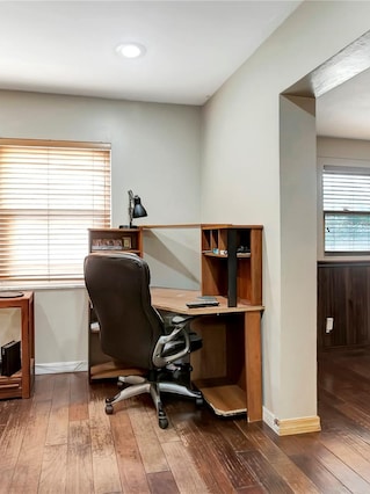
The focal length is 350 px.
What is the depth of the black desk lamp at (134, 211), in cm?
309.6
